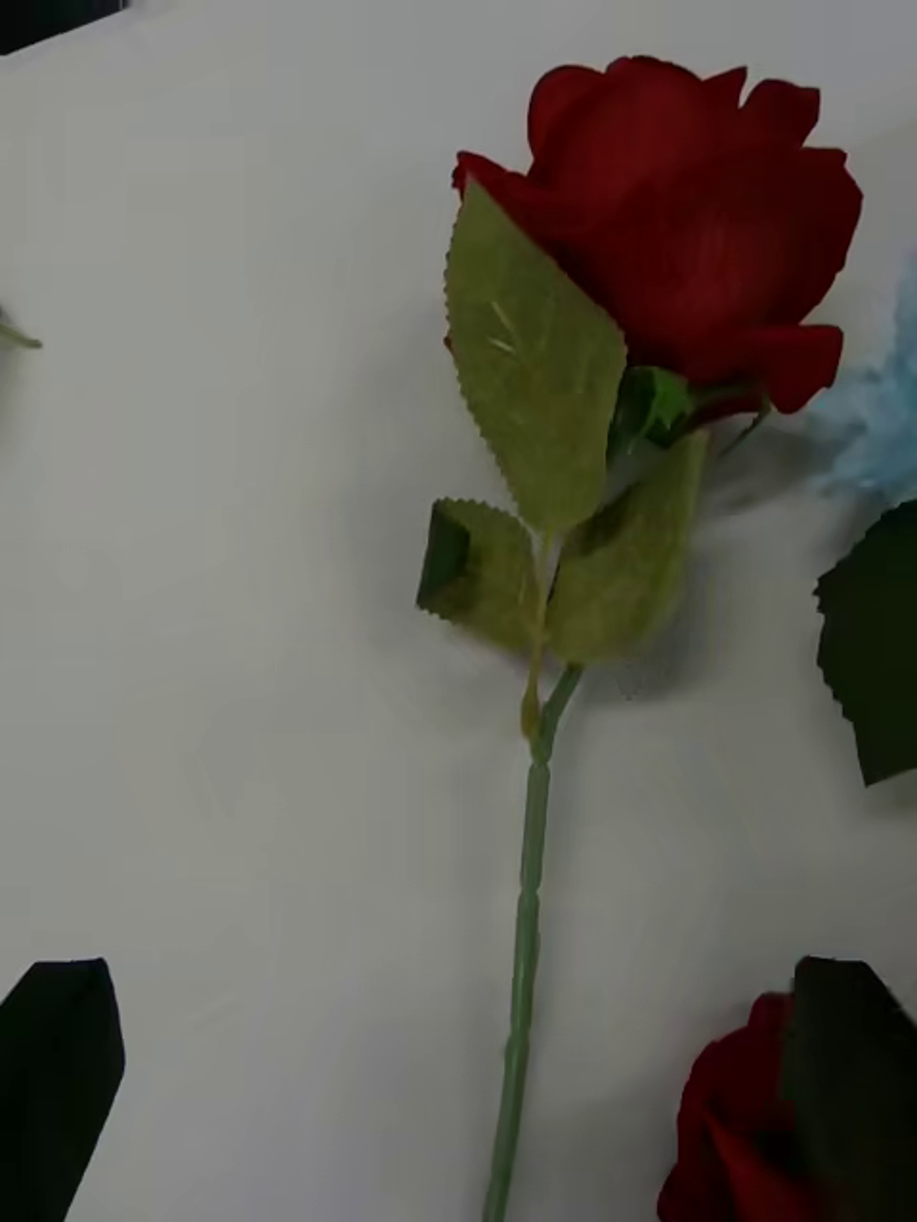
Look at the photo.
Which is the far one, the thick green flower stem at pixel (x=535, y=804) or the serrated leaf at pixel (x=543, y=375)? The thick green flower stem sits farther back.
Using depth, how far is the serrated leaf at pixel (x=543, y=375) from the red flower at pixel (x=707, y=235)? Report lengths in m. Somewhere around 0.041 m.
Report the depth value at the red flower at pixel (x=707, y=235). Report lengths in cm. Around 14.8 cm.
